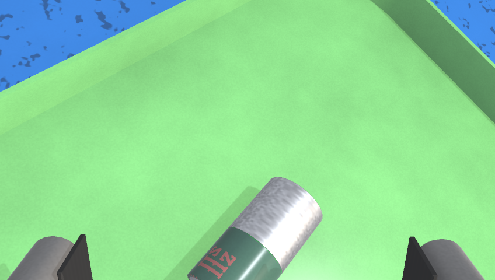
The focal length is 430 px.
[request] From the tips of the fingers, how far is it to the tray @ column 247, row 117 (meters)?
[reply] 0.098
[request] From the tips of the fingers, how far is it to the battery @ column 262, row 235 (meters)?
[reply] 0.042
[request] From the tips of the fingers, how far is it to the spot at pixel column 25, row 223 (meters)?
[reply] 0.095
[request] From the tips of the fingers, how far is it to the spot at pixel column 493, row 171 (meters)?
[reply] 0.168
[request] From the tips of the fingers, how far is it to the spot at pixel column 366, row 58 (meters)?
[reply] 0.156
